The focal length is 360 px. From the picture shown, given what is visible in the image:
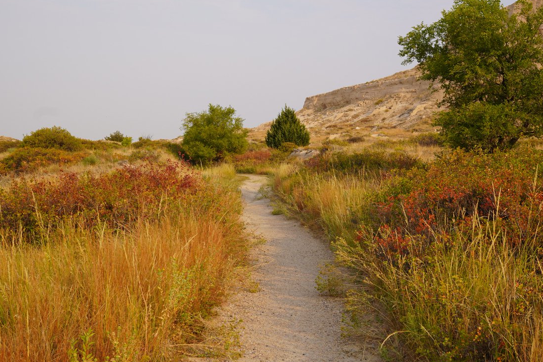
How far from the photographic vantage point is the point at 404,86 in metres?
62.6

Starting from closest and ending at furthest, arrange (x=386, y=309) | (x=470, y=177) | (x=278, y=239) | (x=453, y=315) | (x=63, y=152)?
1. (x=453, y=315)
2. (x=386, y=309)
3. (x=470, y=177)
4. (x=278, y=239)
5. (x=63, y=152)

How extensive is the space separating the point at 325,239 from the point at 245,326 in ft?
11.3

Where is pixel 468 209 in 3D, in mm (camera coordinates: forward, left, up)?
(4342, -2378, -342)

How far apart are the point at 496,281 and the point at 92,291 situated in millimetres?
3251

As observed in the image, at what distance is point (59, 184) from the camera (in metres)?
6.13

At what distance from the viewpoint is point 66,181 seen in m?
6.09

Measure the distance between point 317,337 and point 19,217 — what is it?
4397 millimetres

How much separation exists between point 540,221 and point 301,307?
2.51 meters

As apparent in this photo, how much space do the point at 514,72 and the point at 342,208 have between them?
806cm

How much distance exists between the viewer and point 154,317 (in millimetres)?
2790

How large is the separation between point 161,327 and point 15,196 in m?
4.24

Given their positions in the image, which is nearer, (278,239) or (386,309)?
(386,309)

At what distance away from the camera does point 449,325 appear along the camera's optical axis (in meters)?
2.56

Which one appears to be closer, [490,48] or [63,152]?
[490,48]

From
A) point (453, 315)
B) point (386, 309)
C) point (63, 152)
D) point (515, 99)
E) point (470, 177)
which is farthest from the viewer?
point (63, 152)

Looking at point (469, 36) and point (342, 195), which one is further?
point (469, 36)

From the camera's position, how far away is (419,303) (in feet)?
9.64

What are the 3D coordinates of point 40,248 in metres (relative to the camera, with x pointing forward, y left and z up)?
(4.57, 2.92, -0.85)

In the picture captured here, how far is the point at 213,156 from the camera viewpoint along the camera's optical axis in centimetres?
2368

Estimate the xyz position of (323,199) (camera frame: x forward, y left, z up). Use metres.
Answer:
(7.86, -1.14, -0.41)

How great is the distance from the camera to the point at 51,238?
15.0ft

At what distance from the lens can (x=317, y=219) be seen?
770 cm
